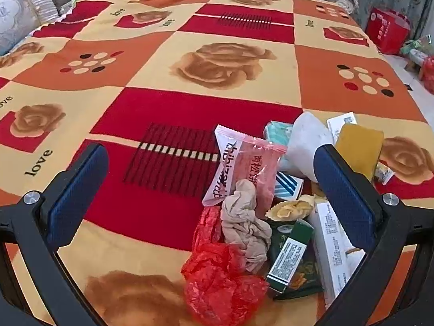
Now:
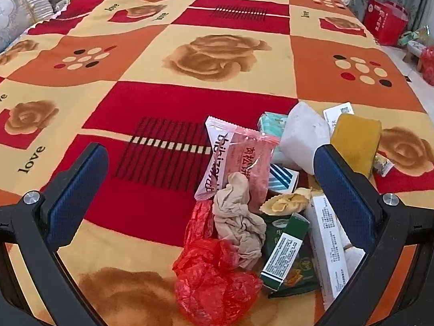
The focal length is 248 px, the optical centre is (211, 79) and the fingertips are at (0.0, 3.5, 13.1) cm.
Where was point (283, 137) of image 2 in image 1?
[289, 146]
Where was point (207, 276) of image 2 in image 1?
[216, 279]
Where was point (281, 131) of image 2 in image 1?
[287, 140]
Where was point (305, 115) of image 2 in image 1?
[311, 125]
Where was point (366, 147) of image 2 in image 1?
[368, 156]
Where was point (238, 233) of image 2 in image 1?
[246, 238]
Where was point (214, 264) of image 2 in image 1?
[223, 267]
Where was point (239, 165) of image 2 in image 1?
[246, 172]
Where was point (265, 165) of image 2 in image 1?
[272, 173]
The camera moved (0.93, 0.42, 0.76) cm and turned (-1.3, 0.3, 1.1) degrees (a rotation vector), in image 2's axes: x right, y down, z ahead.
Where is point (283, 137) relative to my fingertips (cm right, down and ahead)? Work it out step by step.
In image 1: (289, 146)
Lens distortion: small
Without the rotation = (289, 146) rotated by (1.3, -0.3, -1.1) degrees = (288, 138)
Disparity in x = 288 - 283 = 5 px, too small to triangulate
Estimated depth ≈ 25.1 cm
Right of the camera ≈ 7.7 cm
Down from the camera ≈ 6.1 cm
From the fingertips = (right, down, depth) - fingertips = (7.7, 6.1, 25.1) - (0.0, 3.5, 13.1) = (7.7, 2.6, 12.0) cm
Would closing now pinch that exact spot? no
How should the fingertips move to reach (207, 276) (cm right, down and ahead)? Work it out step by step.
In image 1: (216, 279)
Lens distortion: too large to triangulate
Estimated depth ≈ 14.1 cm
Right of the camera ≈ -0.3 cm
Down from the camera ≈ 14.7 cm
From the fingertips = (right, down, depth) - fingertips = (-0.3, 14.7, 14.1) - (0.0, 3.5, 13.1) = (-0.3, 11.2, 1.0) cm
Would closing now pinch that exact spot? no
